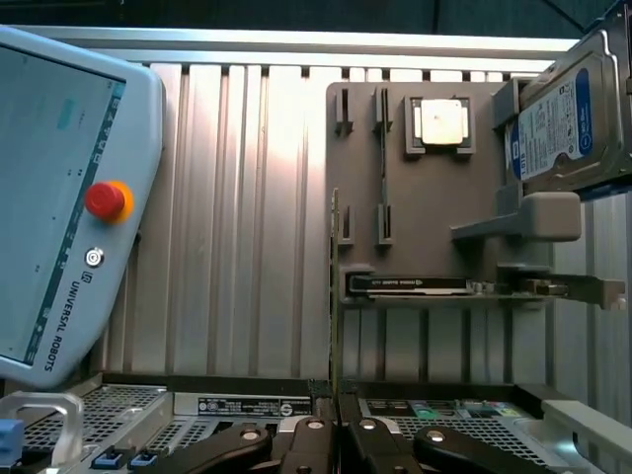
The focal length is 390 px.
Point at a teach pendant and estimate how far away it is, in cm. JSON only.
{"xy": [59, 197], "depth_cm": 34.1}
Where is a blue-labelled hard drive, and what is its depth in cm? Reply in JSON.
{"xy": [562, 109], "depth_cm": 27.7}
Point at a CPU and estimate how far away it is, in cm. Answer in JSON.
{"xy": [440, 122], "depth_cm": 35.6}
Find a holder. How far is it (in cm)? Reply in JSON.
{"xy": [434, 197], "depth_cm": 36.5}
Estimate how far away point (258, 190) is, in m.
0.374
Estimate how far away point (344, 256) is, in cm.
35.9
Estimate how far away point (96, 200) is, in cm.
31.3
